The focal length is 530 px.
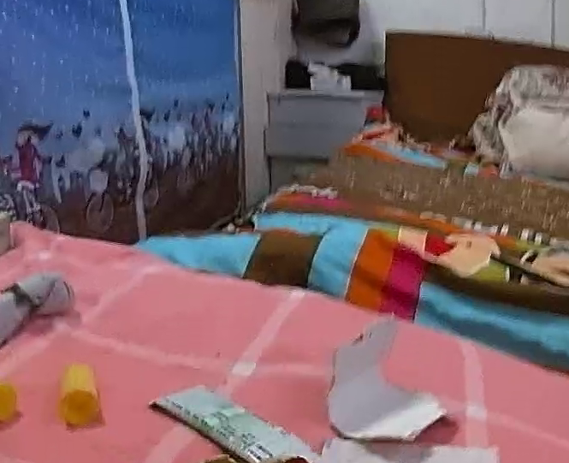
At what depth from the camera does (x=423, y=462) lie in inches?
6.55

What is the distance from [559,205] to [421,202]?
0.416m

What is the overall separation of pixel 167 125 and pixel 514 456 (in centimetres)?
133.2

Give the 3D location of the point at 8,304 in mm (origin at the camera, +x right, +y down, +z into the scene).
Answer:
(-142, 33, 243)

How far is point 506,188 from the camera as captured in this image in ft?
4.653

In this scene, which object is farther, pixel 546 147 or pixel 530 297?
pixel 546 147

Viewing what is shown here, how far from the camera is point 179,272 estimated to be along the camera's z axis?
0.351m

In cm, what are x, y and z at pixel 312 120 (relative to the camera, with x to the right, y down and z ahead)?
(12.1, -46.6, 216.6)

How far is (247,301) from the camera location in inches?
11.83

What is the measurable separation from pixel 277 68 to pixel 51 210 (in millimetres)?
1515

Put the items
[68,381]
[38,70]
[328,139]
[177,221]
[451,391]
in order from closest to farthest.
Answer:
[68,381] < [451,391] < [38,70] < [177,221] < [328,139]

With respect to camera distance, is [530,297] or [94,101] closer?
[530,297]

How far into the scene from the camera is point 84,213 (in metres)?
1.107

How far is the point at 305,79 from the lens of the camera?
228.9 cm

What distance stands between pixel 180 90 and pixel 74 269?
1.188 metres

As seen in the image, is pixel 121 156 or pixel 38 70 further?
pixel 121 156

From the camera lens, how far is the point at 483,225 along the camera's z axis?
99.1 centimetres

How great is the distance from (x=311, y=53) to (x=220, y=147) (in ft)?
3.507

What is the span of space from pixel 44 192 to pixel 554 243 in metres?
0.991

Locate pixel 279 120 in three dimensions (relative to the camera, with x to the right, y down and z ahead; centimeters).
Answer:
(-1.6, -47.2, 219.6)

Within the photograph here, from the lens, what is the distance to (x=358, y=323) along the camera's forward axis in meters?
0.280

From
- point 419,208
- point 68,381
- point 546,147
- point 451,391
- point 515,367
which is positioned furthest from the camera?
point 546,147

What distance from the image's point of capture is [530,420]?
205 mm
